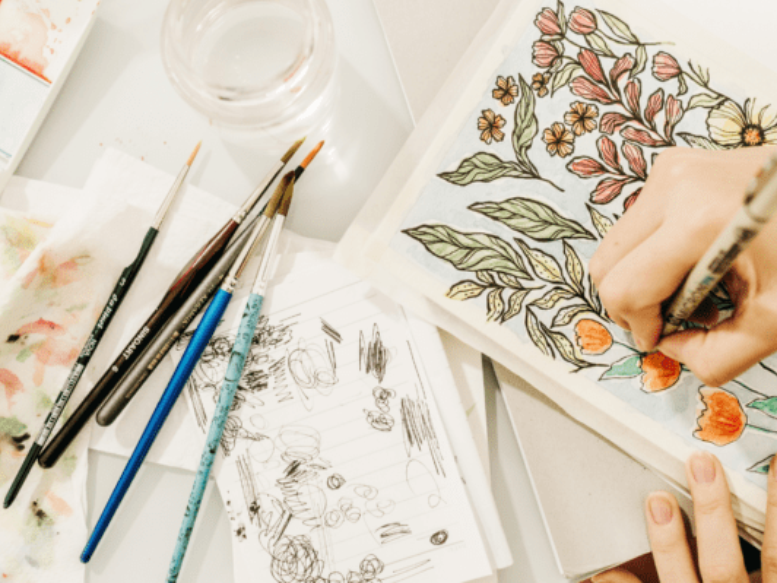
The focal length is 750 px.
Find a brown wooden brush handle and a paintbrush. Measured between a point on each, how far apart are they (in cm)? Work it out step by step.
Brown wooden brush handle: at (138, 344), depth ≈ 31.1 cm
Paintbrush: at (180, 379), depth ≈ 30.6 cm
Gap in the image plane ≈ 2.3 cm
Depth gap = 31.1 − 30.6 = 0.5 cm
Total distance = √(gap in the image plane² + depth gap²) = √(2.3² + 0.5²) = 2.4 cm
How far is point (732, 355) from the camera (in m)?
0.25
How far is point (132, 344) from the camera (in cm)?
31.1
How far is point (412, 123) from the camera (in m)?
0.32
